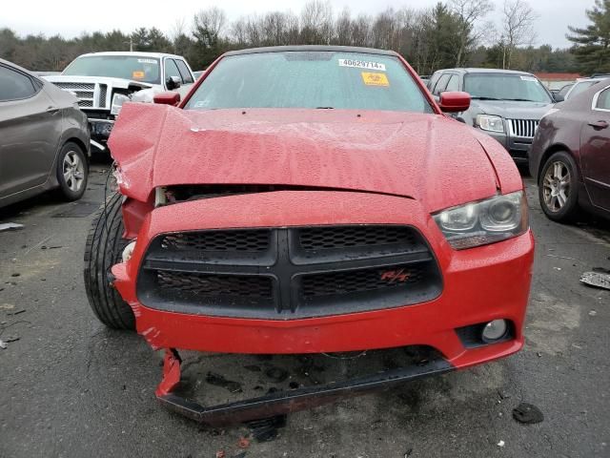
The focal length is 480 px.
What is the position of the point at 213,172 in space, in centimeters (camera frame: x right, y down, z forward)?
(-34, -21, 182)

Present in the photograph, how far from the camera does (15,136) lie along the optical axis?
465 centimetres

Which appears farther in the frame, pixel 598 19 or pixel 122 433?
pixel 598 19

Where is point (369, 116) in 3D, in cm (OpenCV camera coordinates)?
(35, -61, 264)

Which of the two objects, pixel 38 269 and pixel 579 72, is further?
pixel 579 72

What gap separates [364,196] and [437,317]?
51cm

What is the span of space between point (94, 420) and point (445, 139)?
1973 millimetres

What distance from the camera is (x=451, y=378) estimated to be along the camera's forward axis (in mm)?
2359

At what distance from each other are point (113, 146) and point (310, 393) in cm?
137

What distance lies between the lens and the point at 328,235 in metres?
1.72

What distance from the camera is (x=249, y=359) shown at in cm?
247

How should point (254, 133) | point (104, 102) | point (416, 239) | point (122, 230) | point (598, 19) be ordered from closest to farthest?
1. point (416, 239)
2. point (254, 133)
3. point (122, 230)
4. point (104, 102)
5. point (598, 19)

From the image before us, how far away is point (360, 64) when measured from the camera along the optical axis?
3.38 m

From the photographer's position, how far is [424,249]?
1.73 meters

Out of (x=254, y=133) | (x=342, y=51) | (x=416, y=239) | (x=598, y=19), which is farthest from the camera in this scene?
(x=598, y=19)

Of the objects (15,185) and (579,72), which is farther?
(579,72)

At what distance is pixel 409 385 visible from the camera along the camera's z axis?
2.29 meters

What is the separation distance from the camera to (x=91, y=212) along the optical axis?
5410 mm

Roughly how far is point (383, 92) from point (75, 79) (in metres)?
6.45

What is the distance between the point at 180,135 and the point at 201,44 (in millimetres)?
61858

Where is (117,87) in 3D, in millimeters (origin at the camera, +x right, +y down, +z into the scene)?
(-3004, -2270, 7723)

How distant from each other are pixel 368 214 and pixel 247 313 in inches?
22.0

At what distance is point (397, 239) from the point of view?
175cm
